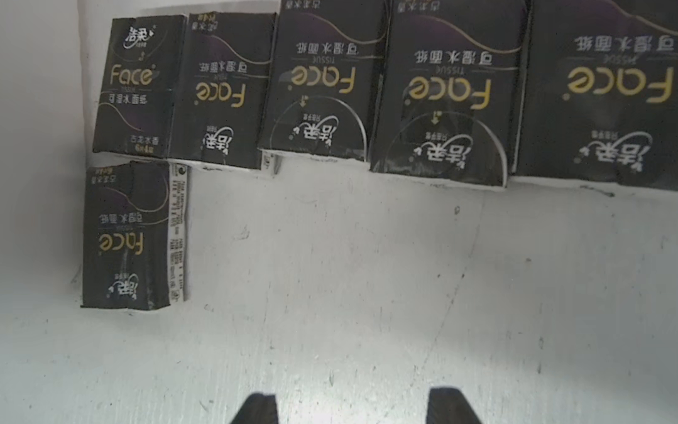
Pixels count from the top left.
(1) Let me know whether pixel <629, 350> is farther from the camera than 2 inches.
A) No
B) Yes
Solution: B
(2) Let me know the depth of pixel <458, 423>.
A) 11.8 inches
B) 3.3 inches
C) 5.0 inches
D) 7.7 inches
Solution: B
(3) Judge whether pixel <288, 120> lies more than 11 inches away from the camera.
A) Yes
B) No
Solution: B
